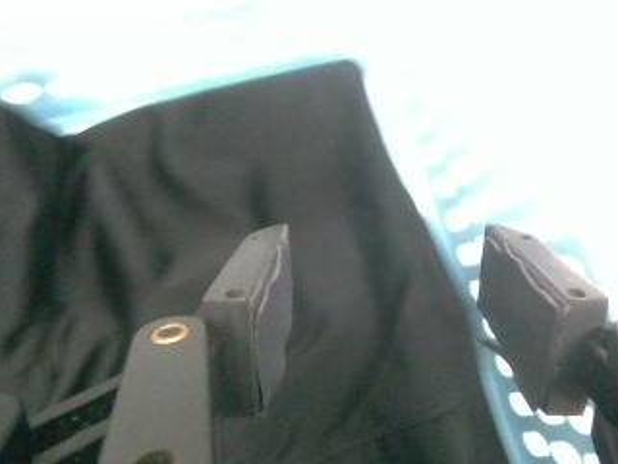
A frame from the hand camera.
Query: What's the distance to pixel [340, 86] from the camera position?
A. 0.358 m
B. 0.117 m
C. 0.067 m
D. 0.205 m
Result: D.
Query: How far from the camera would you say pixel [273, 99] is?
A. 0.200 m
B. 0.101 m
Result: A.
Query: What distance is pixel [138, 319] from the camera at?
A. 0.052 m
B. 0.179 m
C. 0.096 m
D. 0.333 m
Result: B.
Query: Determine whether pixel [503, 432] is positioned at a distance of less than 0.079 m from the camera.
A. Yes
B. No
Result: B.
Query: What is the distance between pixel [141, 372] and pixel [503, 432], measured point to point?
A. 0.169 m
B. 0.299 m
C. 0.936 m
D. 0.529 m
Result: A.
Query: Pixel [613, 43] further away than pixel [141, 372]?
A. No
B. Yes
Result: B.
Query: What's the camera depth reading for pixel [348, 126]?
A. 0.414 m
B. 0.855 m
C. 0.200 m
D. 1.767 m
Result: C.
Query: dist pixel [138, 319] to pixel [613, 43]?
A. 0.292 m
B. 0.155 m
Result: A.
